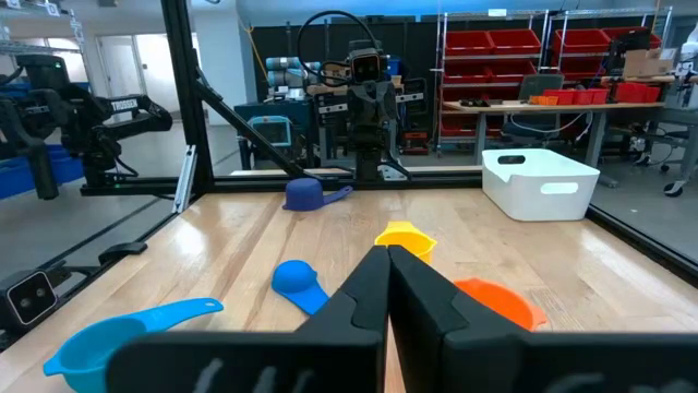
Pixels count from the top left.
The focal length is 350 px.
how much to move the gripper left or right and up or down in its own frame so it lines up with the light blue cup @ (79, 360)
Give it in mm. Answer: left 232; down 167
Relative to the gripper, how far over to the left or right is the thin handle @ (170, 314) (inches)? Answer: left 7.0
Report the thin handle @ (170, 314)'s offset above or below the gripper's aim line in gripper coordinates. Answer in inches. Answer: down 6.3
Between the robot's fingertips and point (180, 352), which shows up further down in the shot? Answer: point (180, 352)
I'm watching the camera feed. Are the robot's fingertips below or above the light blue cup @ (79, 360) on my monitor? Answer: above
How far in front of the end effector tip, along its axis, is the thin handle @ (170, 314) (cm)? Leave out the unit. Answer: 17.2
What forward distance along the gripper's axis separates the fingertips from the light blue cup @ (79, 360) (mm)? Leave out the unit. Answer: 124
